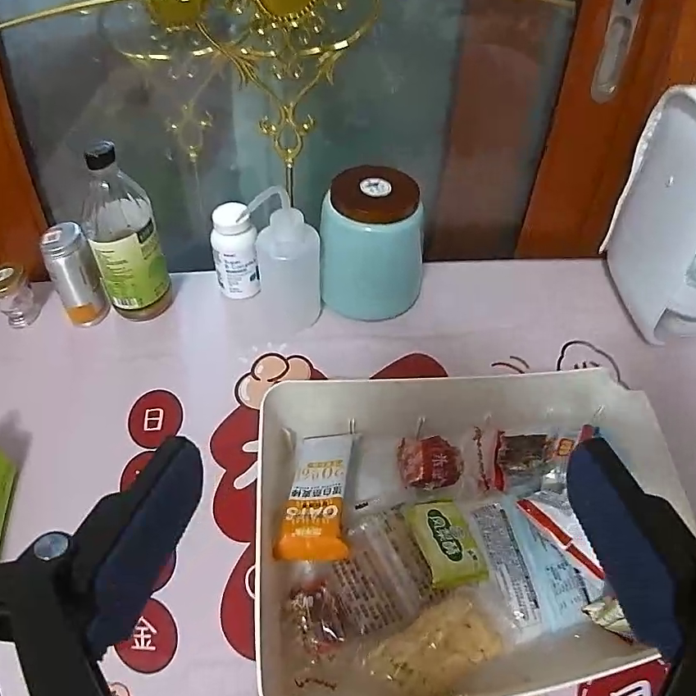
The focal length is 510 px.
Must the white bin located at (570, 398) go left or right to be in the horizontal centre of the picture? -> left
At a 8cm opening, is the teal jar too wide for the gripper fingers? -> yes
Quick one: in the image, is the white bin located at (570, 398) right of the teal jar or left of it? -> right
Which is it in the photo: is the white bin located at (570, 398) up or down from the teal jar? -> down
